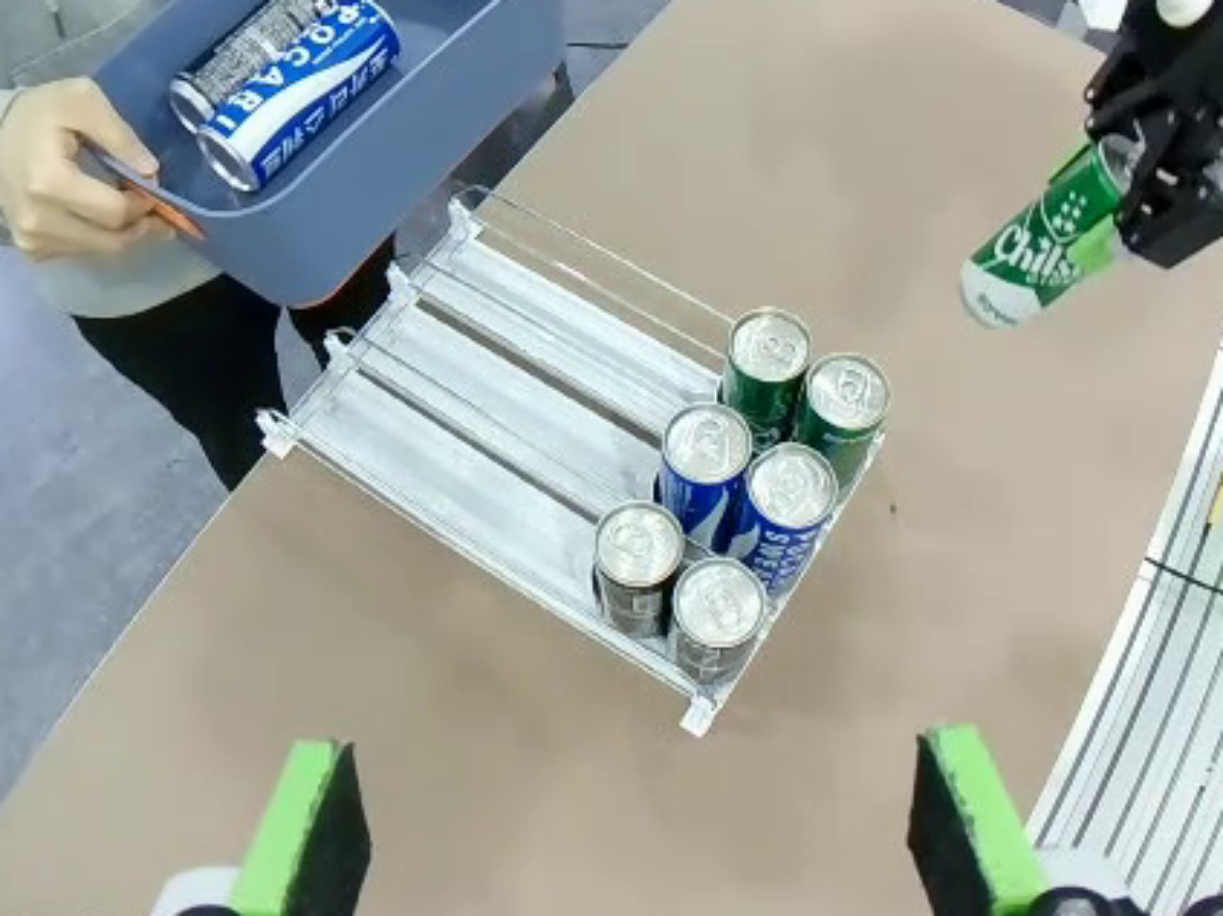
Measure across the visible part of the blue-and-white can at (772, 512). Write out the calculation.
Actual size ≈ 4.7 cm
Edges: (744, 498), (819, 535)
Size in the image = √((819 − 744)² + (535 − 498)²) = 84 px
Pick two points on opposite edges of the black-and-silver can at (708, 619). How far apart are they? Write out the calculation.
Actual size ≈ 5.0 cm
Edges: (675, 619), (764, 619)
Size in the image = 764 − 675 = 89 px
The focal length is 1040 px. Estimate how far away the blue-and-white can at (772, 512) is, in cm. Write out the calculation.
Distance = focal length × actual size / size in the image = 1040 × 4.7 / 84 = 58.2 cm
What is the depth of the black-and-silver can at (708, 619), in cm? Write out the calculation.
Distance = focal length × actual size / size in the image = 1040 × 5.0 / 89 = 58.4 cm
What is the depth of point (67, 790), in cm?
62.5
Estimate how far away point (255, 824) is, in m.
0.623
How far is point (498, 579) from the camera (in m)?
0.702
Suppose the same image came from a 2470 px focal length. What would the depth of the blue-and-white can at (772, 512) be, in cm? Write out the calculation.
Distance = focal length × actual size / size in the image = 2470 × 4.7 / 84 = 138.2 cm
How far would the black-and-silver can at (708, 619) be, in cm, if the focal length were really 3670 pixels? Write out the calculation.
Distance = focal length × actual size / size in the image = 3670 × 5.0 / 89 = 206.2 cm
